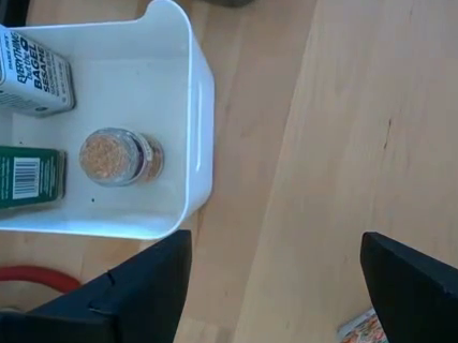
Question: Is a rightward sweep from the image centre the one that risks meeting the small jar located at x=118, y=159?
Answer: no

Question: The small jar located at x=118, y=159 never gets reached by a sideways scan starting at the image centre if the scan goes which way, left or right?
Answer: right

